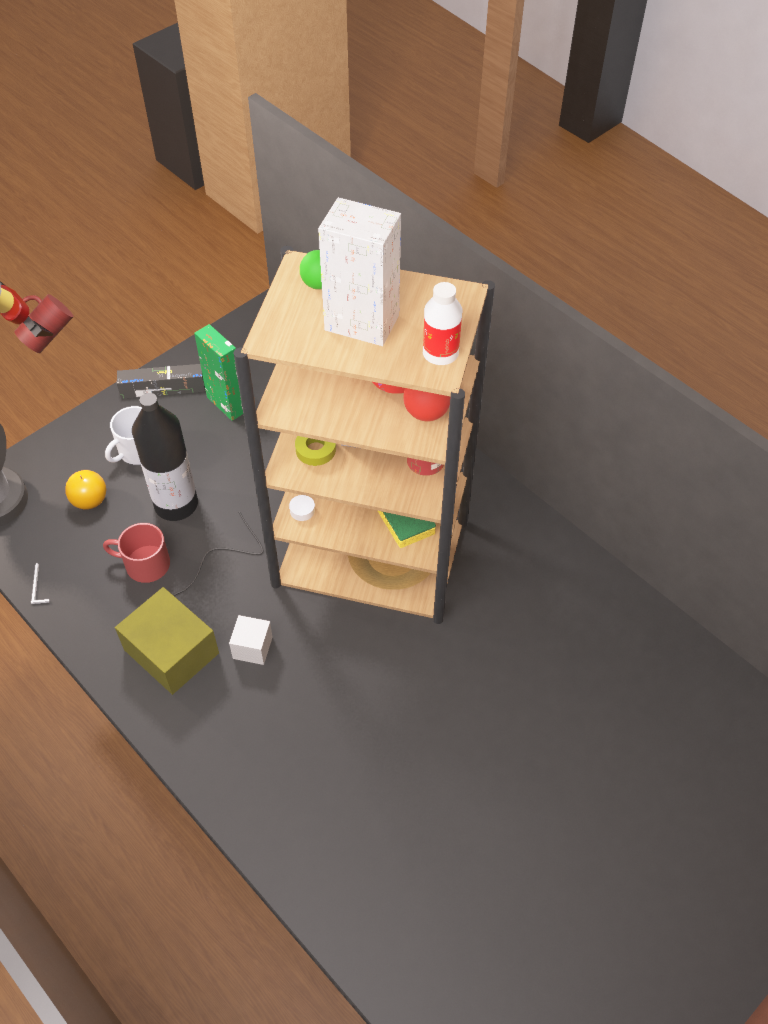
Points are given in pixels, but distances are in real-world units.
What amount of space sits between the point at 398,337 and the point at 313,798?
78.1 cm

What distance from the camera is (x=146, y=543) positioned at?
6.753ft

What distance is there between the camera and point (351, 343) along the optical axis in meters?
1.52

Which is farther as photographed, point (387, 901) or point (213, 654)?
point (213, 654)

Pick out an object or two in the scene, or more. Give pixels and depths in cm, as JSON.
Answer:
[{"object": "cube", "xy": [251, 640], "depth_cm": 188.5}]

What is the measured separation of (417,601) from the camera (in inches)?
78.29

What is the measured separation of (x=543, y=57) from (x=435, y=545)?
298.7cm

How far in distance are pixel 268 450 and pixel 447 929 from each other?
100.9cm

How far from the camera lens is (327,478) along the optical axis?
5.802 feet

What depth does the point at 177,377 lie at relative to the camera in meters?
2.26

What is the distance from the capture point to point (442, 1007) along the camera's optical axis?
62.70 inches

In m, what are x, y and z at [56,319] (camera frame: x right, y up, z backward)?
(-0.697, 0.410, -2.271)

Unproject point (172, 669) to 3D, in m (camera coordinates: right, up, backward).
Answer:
(-0.363, -0.270, -1.831)

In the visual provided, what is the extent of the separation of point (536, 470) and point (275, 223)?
31.16 inches

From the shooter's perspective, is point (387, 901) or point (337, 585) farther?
point (337, 585)

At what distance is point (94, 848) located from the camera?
2.43 m

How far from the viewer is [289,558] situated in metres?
2.04

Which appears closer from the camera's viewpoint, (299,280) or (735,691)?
(299,280)
